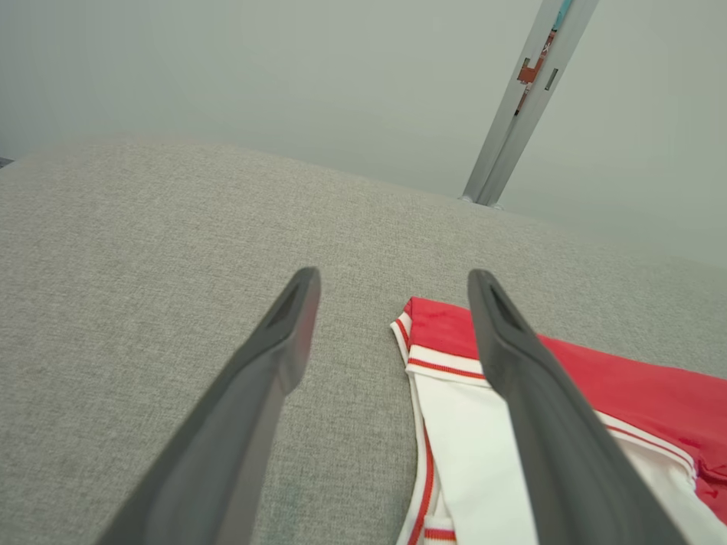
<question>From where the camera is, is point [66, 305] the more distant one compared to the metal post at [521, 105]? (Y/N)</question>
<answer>N</answer>
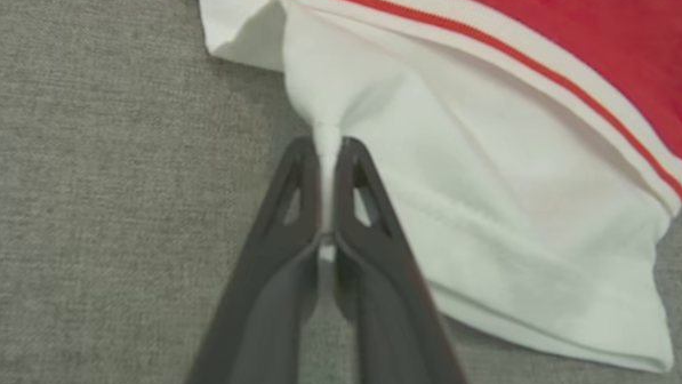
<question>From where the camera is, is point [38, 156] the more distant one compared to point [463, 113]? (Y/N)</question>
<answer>N</answer>
